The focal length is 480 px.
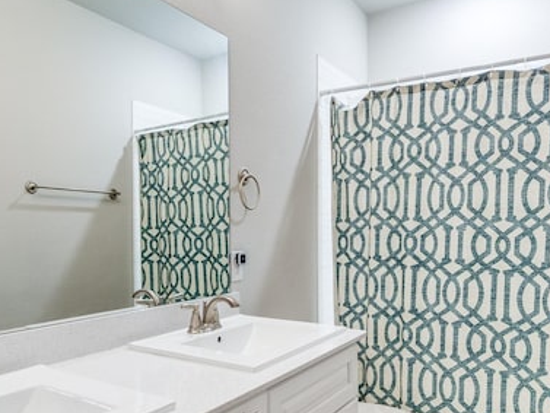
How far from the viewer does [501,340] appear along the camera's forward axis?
2.09 metres

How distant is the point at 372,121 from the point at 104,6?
1.41 meters

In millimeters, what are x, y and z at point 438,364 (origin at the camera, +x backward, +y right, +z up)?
(-2210, 748, -730)

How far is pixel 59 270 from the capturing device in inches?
49.1

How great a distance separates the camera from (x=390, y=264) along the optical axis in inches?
92.2

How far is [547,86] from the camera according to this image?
6.80ft

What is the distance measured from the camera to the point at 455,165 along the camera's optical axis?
2225 millimetres

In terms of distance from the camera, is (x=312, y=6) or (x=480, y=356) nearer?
(x=480, y=356)

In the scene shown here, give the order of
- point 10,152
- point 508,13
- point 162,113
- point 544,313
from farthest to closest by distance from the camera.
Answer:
point 508,13
point 544,313
point 162,113
point 10,152

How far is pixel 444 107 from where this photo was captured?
226cm

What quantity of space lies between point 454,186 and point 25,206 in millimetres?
1773

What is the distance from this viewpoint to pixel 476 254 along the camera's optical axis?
2158 mm

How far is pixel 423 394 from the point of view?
7.32 feet

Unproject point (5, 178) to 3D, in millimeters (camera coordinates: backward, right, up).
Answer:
(-1134, -660, 67)

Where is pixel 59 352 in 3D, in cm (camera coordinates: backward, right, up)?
(-119, -57, -38)

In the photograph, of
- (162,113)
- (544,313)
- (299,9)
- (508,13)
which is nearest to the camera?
(162,113)

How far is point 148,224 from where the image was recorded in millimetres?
1551

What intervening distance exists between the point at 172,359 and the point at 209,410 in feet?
1.25

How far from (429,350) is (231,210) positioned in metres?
1.15

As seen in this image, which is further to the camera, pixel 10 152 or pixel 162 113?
pixel 162 113

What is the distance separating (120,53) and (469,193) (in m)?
1.55

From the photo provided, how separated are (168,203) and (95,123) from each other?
381 mm

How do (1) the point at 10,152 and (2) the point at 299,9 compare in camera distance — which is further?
(2) the point at 299,9
